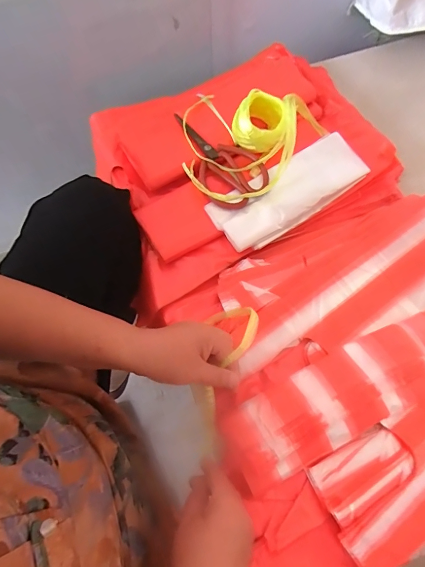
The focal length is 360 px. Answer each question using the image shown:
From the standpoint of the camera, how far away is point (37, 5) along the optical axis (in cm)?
56.4

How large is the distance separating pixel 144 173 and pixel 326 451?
480mm

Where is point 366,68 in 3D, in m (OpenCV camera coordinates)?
(0.333, -0.464, 0.770)

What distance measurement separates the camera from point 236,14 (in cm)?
70.4

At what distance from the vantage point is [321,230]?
59.0cm

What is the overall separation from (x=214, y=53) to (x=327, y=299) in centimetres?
60.6

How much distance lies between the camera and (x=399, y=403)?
16.84 inches

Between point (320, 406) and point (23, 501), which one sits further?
point (320, 406)

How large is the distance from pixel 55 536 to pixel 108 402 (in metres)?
0.251

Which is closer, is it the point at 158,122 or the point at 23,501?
the point at 23,501

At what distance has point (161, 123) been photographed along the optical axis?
24.00 inches

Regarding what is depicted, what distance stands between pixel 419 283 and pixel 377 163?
0.213 meters

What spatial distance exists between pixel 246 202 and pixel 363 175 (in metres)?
0.196

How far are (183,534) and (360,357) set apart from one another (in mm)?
278

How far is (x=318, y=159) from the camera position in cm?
57.7

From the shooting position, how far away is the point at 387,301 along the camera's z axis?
500 millimetres

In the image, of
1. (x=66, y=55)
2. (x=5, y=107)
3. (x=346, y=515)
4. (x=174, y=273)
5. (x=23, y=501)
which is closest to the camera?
(x=23, y=501)

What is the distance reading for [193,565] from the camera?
316 millimetres

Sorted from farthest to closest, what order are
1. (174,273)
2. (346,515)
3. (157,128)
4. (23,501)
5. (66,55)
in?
1. (66,55)
2. (157,128)
3. (174,273)
4. (346,515)
5. (23,501)

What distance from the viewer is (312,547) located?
1.286ft

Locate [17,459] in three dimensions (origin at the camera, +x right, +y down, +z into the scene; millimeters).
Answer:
(-140, 127, 257)

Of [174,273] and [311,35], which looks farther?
[311,35]

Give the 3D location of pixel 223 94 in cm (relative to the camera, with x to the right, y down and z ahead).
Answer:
(2.0, -34.5, 65.0)
